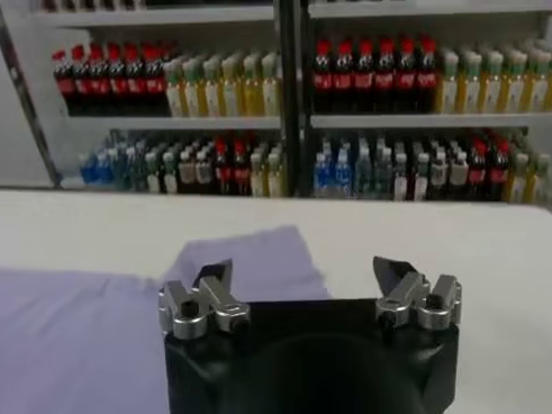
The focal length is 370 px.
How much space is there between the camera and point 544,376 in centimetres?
28.9

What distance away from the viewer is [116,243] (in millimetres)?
538

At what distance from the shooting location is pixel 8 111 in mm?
2275

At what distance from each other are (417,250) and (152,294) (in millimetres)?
323

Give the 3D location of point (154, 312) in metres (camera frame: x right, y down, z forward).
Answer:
(-0.127, 0.111, 0.406)

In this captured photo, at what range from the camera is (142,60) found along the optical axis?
4.631 feet

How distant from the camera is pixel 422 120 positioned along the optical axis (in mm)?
1242

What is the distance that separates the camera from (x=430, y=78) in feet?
3.996

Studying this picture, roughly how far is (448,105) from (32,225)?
1.216m

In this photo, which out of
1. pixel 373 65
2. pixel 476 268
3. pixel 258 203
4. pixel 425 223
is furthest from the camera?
pixel 373 65

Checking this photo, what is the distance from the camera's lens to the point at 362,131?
153.8 centimetres

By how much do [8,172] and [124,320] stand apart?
101.35 inches

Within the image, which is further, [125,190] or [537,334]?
[125,190]

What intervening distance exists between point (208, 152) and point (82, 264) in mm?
1078

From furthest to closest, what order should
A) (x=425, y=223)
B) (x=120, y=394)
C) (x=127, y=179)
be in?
(x=127, y=179) > (x=425, y=223) > (x=120, y=394)

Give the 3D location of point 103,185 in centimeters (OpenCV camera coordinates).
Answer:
(-70.7, -9.0, 162.0)

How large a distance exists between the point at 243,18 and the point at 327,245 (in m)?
1.025

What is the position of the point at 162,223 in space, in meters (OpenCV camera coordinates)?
(-0.167, 0.025, 0.575)

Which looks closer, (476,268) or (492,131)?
(476,268)

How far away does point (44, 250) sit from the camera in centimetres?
53.7

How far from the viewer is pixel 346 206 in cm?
57.3

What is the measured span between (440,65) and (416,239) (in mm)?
987

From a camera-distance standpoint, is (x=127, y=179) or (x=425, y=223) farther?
(x=127, y=179)
